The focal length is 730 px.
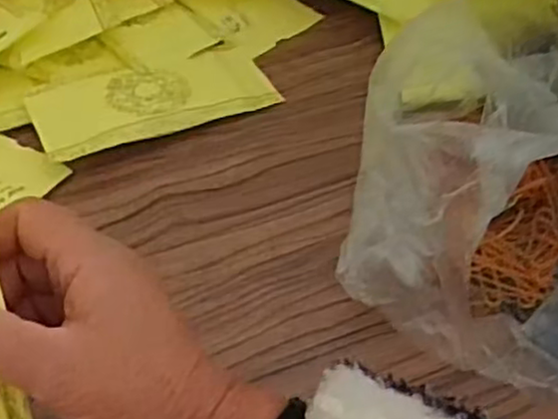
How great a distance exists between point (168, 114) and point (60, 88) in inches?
3.40

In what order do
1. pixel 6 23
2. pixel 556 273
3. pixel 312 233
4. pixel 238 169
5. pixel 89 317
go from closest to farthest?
pixel 89 317, pixel 556 273, pixel 312 233, pixel 238 169, pixel 6 23

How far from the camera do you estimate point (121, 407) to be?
0.270 m

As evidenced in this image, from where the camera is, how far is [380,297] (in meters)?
0.390

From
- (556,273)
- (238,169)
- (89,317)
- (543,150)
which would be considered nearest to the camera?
(89,317)

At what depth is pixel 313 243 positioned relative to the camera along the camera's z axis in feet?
1.491

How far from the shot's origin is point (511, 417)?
37.0cm

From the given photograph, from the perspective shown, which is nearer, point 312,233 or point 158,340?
point 158,340

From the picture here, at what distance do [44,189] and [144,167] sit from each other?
0.223 feet

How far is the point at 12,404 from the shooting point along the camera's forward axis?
28.7 cm

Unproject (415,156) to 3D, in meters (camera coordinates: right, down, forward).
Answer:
(0.062, -0.024, 0.336)

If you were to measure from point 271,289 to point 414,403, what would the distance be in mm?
161

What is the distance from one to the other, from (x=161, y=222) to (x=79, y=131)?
0.307 ft

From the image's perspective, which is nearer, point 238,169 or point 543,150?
point 543,150

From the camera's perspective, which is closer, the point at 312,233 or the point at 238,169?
the point at 312,233

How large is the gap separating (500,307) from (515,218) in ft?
0.188

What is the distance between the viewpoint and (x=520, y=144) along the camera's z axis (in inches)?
13.26

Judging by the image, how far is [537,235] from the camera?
422 mm

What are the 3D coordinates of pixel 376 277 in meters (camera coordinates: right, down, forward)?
(0.052, 0.036, 0.390)

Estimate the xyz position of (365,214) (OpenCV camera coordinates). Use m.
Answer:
(0.047, 0.003, 0.400)

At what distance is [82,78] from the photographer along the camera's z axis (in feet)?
1.826

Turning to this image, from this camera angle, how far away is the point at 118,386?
271 millimetres
